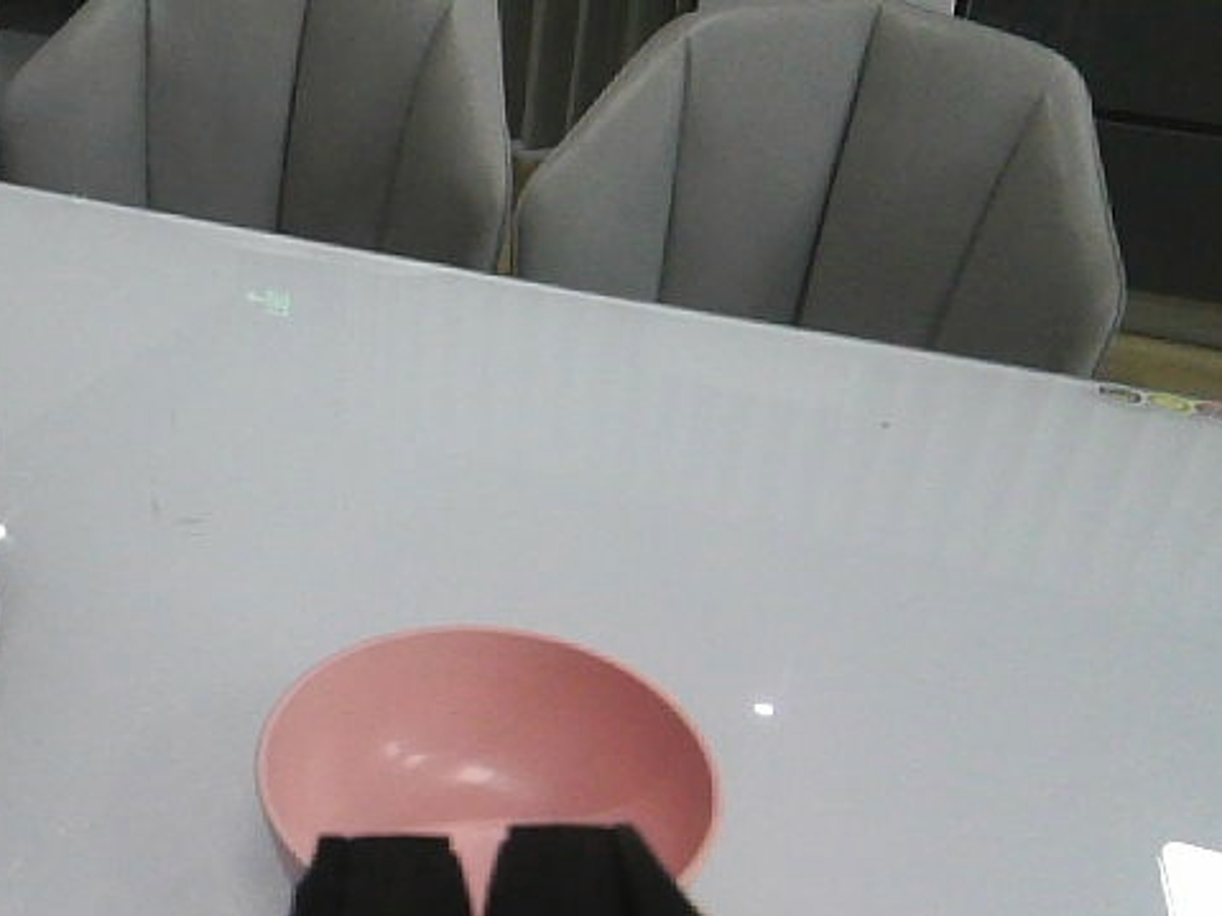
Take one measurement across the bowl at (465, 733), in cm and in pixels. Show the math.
True size ~ 13.5 cm
Opposite edges: (258, 771), (715, 771)
Apparent size = 715 - 258 = 457 px
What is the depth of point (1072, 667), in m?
0.536
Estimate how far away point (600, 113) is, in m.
1.067
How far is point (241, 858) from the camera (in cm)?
40.7
